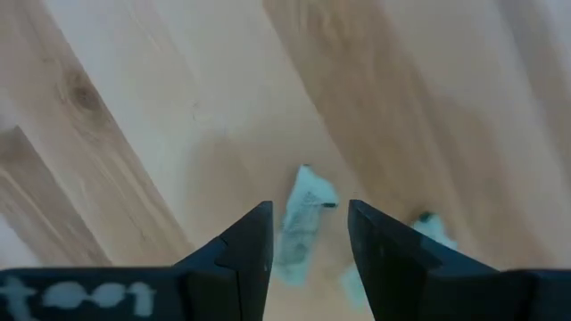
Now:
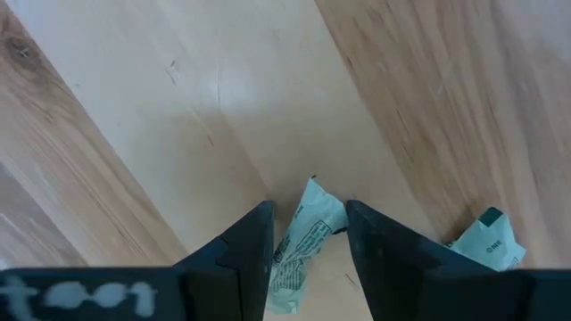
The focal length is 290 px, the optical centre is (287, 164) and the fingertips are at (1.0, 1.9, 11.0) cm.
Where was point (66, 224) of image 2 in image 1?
[97, 228]
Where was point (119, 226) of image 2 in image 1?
[143, 233]
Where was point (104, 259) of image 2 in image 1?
[125, 258]
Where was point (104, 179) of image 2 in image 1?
[135, 192]
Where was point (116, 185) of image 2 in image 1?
[143, 196]
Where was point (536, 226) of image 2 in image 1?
[461, 225]
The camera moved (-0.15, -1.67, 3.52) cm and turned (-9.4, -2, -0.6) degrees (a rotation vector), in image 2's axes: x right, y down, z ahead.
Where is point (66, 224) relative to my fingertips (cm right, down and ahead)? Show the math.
Match in image 1: (97, 228)
Lens distortion: small
Without the rotation = (97, 228) rotated by (9.4, 2, 0.6) degrees = (115, 177)
Disparity in x = 115 − 66 = 49 px
Pixels from centre = 115 − 287 = -172 px
Depth = (focal length × move right − pixels from centre × move ahead) ÷ disparity = (290 × (-0.15) − (-172) × 3.52) ÷ 49 = (-43.5 − (-605.44)) ÷ 49 = 561.94 ÷ 49 = 11.5 cm
Right of the camera = (x − centre x) × depth ÷ focal length = (66 − 287) × 11.5 ÷ 290 = -8.8 cm
Down from the camera = (y − centre y) × depth ÷ focal length = (224 − 164) × 11.5 ÷ 290 = 2.4 cm
From the fingertips = (right, down, depth) − fingertips = (-8.8, 2.4, 11.5) − (1.0, 1.9, 11.0) = (-9.8, 0.5, 0.5) cm
Between the fingers? no
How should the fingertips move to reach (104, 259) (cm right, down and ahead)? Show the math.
Match in image 1: (125, 258)
Lens distortion: small
Without the rotation = (125, 258) rotated by (9.4, 2, 0.6) degrees = (143, 205)
Disparity in y = 205 − 259 = -54 px
Pixels from centre = 205 − 164 = 41 px
Depth = (focal length × move down − pixels from centre × move ahead) ÷ disparity = (290 × (-1.67) − 41 × 3.52) ÷ (-54) = (-484.3 − 144.32) ÷ (-54) = -628.62 ÷ (-54) = 11.6 cm
Right of the camera = (x − centre x) × depth ÷ focal length = (104 − 287) × 11.6 ÷ 290 = -7.3 cm
Down from the camera = (y − centre y) × depth ÷ focal length = (259 − 164) × 11.6 ÷ 290 = 3.8 cm
From the fingertips = (right, down, depth) − fingertips = (-7.3, 3.8, 11.6) − (1.0, 1.9, 11.0) = (-8.3, 1.9, 0.6) cm
Between the fingers? no
